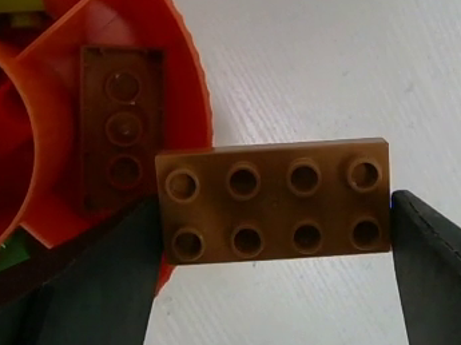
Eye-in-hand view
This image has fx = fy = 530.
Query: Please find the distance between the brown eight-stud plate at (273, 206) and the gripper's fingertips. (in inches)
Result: Approx. 0.3 inches.
